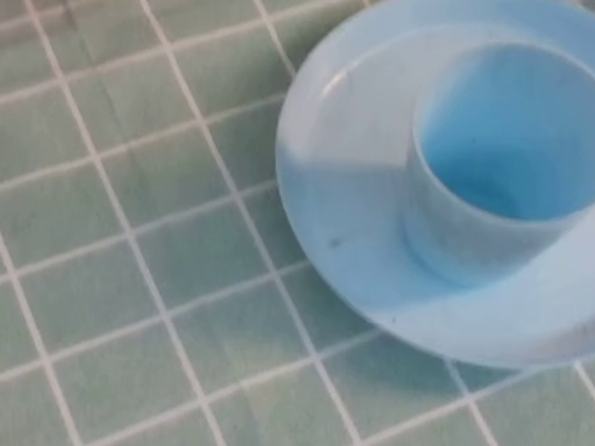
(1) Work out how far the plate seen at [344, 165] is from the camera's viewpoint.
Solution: 45.7 cm
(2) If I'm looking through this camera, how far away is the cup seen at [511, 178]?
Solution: 44.3 cm
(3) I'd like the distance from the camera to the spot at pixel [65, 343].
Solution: 43.2 cm
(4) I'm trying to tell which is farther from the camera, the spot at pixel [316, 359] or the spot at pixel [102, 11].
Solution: The spot at pixel [102, 11]
